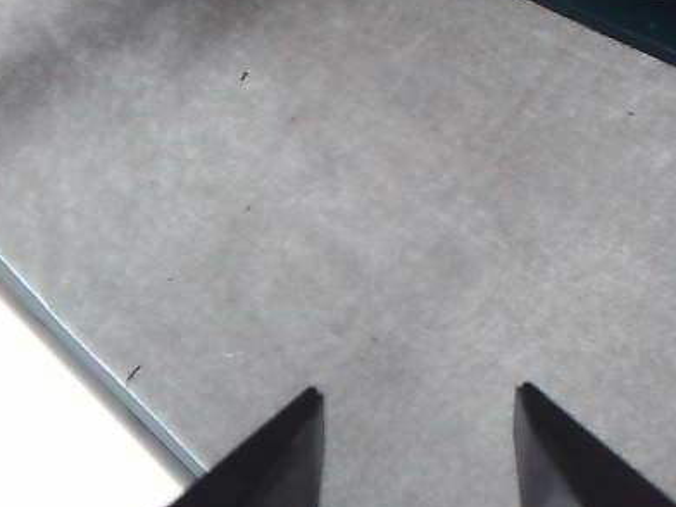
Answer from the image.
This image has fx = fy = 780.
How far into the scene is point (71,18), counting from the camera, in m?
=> The z-distance from the camera to point (71,18) is 0.476 m.
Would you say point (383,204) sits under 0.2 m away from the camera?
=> No
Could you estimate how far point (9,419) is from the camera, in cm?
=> The distance between the lens and point (9,419) is 38.8 cm.
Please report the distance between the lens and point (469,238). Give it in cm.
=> In this image, the depth of point (469,238) is roughly 32.4 cm.
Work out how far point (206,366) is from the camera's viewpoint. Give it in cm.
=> Seen from the camera, point (206,366) lies at a depth of 35.5 cm.
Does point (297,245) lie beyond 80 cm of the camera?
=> No
